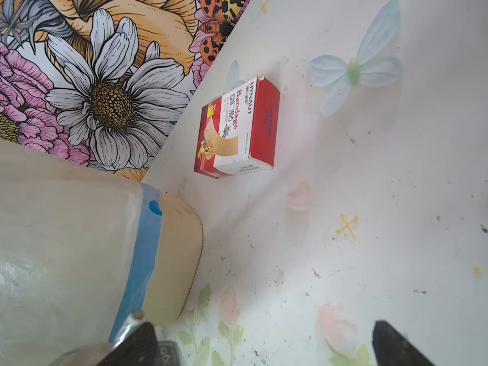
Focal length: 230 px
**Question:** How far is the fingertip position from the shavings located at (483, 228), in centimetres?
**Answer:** ~16.9 cm

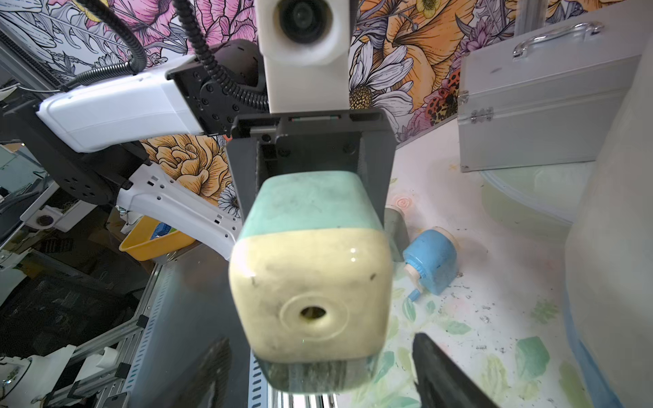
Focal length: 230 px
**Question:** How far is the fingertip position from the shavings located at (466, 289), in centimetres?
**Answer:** ~34.8 cm

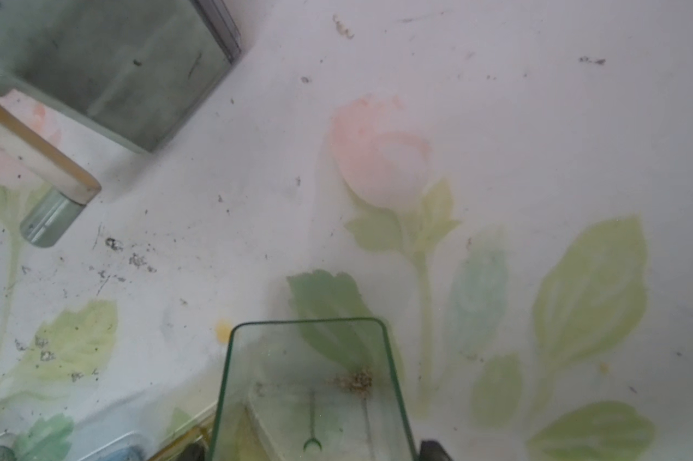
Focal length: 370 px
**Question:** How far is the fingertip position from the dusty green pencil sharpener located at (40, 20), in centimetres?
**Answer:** ~11.9 cm

